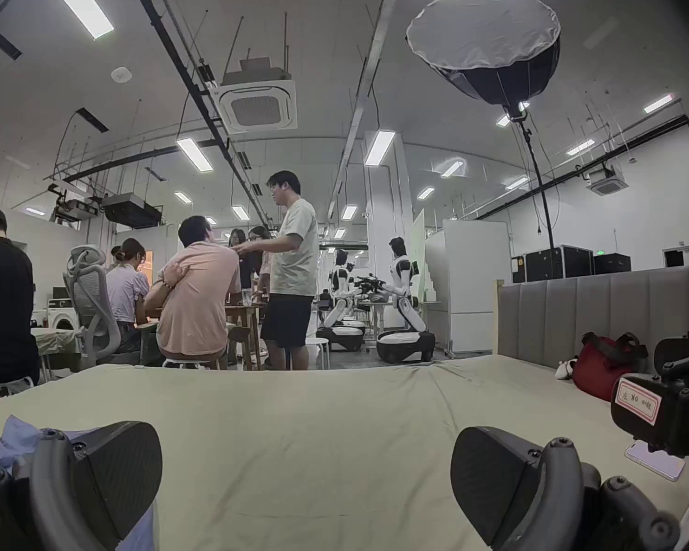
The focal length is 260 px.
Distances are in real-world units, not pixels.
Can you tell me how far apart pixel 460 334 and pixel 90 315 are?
3.691m

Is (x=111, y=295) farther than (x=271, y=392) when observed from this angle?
Yes

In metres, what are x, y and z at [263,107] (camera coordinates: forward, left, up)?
(2.879, 0.953, 2.185)

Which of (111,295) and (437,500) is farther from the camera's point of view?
(111,295)

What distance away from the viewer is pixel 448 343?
3.186 metres

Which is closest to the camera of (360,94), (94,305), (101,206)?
(94,305)

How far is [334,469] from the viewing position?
0.365 m

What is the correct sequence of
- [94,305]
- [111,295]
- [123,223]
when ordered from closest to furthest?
[94,305]
[111,295]
[123,223]

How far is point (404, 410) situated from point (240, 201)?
26.243 feet

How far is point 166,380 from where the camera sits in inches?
30.35

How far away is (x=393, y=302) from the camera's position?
330.9 cm

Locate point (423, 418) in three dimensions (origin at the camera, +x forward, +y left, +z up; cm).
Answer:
(56.2, -20.1, -33.7)

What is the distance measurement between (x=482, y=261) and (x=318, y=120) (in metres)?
4.686

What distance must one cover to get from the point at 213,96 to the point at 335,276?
9.788 ft

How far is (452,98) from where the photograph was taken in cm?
475.8

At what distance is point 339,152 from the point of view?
6587mm

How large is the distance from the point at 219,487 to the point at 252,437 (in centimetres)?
18.0

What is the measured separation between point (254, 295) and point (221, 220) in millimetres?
6582

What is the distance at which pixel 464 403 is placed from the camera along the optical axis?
63.9 cm

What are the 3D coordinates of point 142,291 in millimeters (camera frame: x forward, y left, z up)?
(1441, 1360, -82)

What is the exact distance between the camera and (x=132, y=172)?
5.263m

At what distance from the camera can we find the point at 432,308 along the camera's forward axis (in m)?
3.722
